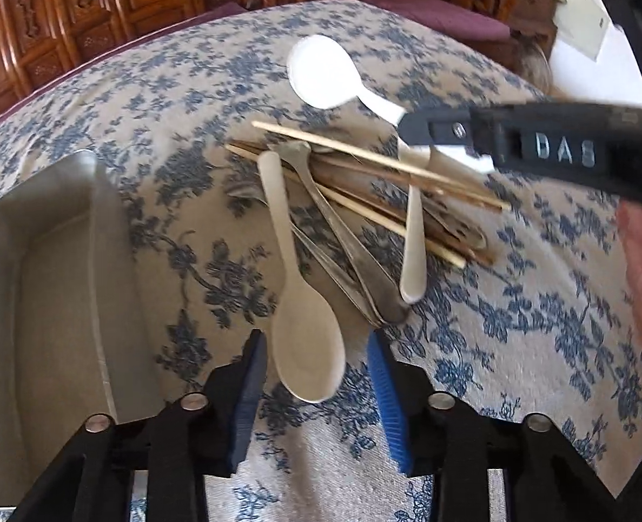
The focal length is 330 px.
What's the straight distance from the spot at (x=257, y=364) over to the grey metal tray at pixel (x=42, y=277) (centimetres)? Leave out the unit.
20.2
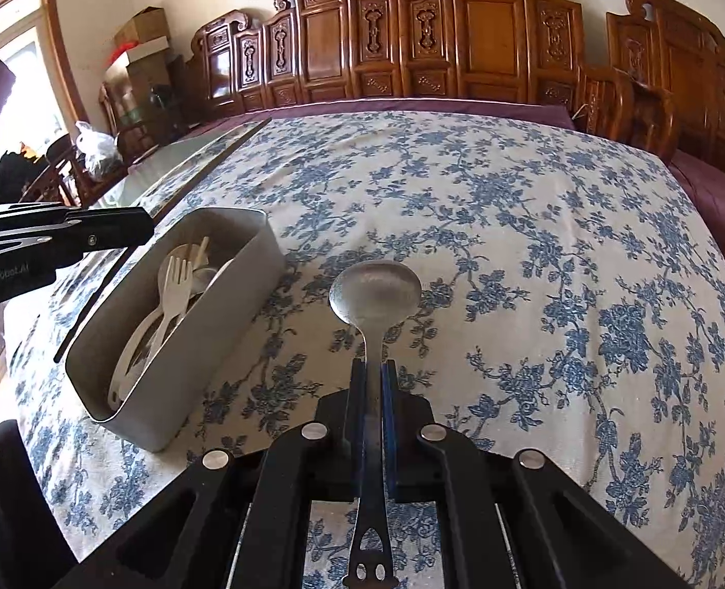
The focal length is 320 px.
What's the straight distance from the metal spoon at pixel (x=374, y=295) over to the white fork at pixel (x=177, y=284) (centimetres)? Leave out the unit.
18.4
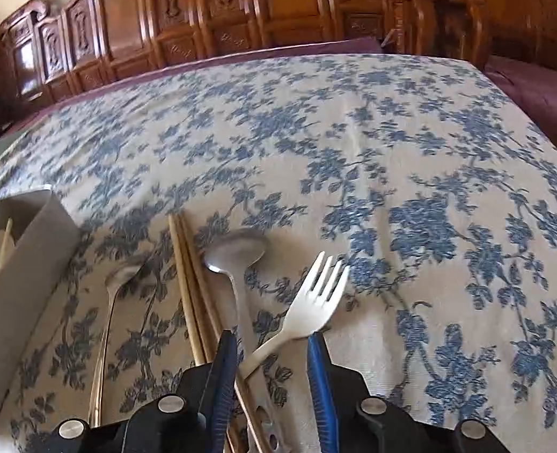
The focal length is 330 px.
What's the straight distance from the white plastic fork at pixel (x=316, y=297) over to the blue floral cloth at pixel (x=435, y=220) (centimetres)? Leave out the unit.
10.8
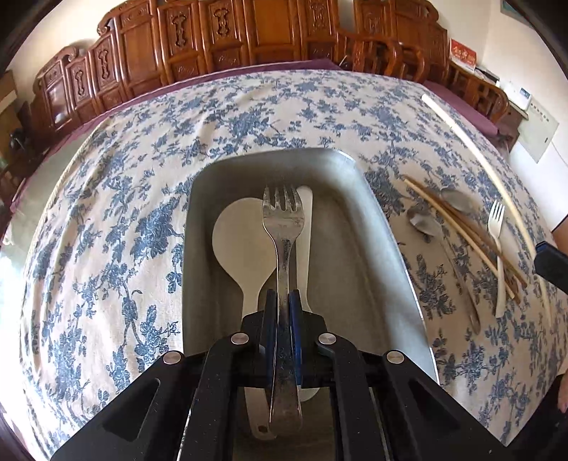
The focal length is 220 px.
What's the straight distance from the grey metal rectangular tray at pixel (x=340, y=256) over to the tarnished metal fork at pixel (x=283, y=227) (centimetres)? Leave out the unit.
6.0
